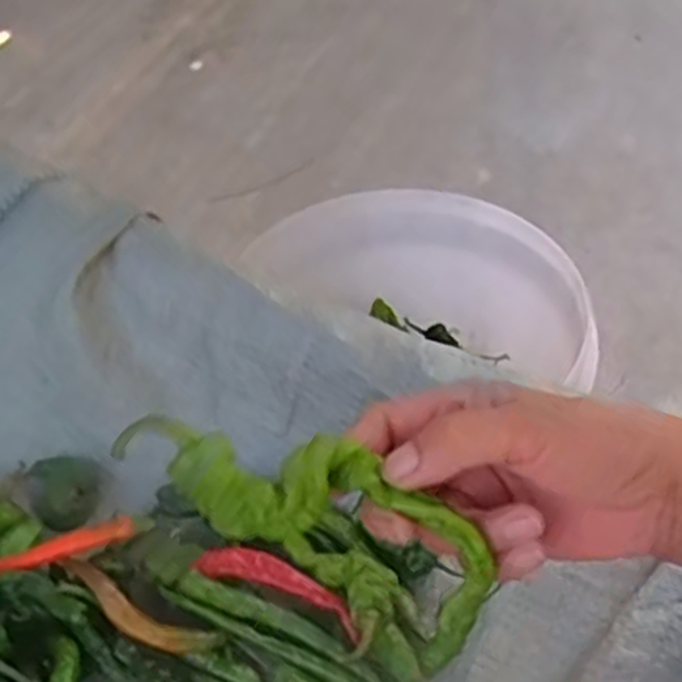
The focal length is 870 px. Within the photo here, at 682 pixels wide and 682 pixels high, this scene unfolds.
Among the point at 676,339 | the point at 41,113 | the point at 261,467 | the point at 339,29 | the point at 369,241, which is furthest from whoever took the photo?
the point at 339,29

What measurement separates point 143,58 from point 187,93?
0.649 feet

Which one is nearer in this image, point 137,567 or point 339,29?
point 137,567

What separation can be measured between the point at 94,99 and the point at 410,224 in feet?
3.909

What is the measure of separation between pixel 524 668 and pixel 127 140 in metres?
1.363

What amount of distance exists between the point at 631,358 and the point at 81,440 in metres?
0.880

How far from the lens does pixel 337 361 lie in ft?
1.530

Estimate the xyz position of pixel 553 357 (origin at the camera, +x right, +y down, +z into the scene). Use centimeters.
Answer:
(15.7, 1.2, 64.4)

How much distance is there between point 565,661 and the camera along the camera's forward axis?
41.3 centimetres

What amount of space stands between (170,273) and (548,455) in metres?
0.247

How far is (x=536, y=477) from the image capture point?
12.82 inches

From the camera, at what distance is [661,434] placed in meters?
0.333

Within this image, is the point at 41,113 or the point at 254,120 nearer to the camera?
the point at 254,120

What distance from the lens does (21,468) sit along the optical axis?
47.5 centimetres

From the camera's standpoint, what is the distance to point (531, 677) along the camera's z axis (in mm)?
412

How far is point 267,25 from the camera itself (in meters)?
1.882

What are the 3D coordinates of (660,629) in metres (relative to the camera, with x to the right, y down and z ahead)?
(0.146, 0.131, 0.398)

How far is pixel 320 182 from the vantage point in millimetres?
1470

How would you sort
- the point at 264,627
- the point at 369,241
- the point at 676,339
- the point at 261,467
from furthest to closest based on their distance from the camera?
the point at 676,339, the point at 369,241, the point at 261,467, the point at 264,627

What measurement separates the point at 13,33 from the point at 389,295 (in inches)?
60.47

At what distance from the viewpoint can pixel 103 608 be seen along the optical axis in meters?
0.409

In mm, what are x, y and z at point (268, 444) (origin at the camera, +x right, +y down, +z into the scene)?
(-41, 58, 487)
